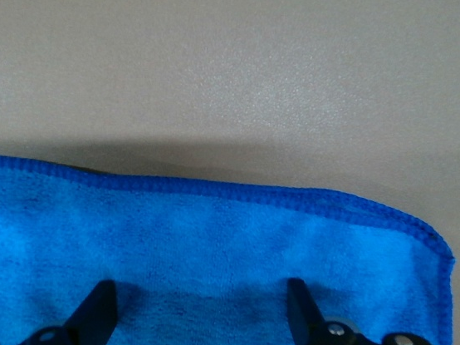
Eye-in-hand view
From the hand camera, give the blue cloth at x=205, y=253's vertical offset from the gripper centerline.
up by 0.028 m
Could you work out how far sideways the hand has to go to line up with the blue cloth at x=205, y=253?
right by 0.003 m
